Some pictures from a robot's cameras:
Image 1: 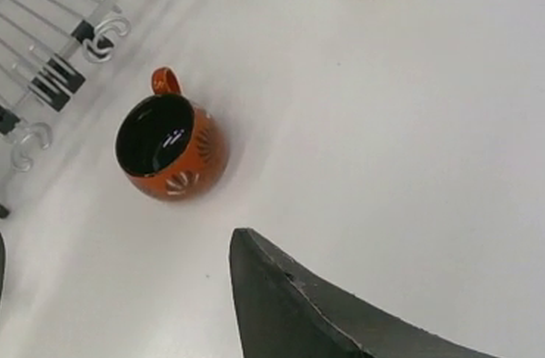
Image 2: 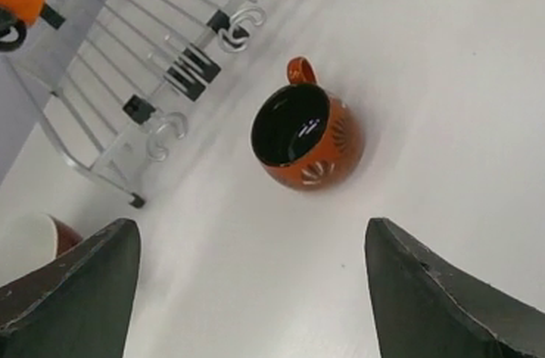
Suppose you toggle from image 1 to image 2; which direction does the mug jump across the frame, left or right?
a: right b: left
a
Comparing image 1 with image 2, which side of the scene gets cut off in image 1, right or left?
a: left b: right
a
